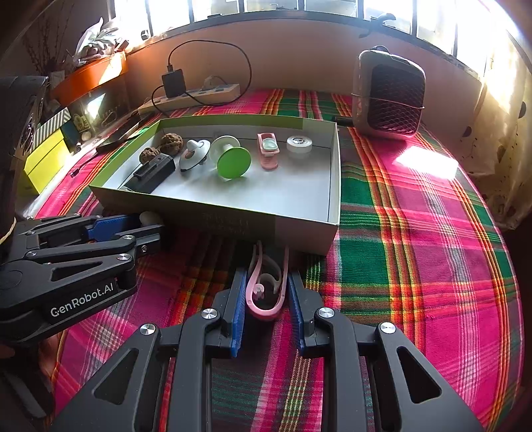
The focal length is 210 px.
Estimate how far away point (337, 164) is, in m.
0.159
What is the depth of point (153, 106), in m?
0.376
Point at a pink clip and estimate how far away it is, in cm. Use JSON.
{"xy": [266, 292], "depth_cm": 11.1}
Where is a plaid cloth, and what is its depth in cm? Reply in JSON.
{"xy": [416, 249], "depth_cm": 13.4}
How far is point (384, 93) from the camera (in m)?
0.194
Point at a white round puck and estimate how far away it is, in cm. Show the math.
Location: (299, 145)
Opposite edges: (286, 144), (312, 144)
Size in pixels = 312 − 286 = 26 px
Physical size ≈ 2.6 cm
Distance from the camera = focal length × physical size ÷ size in pixels = 210 × 2.6 ÷ 26 = 21.0 cm
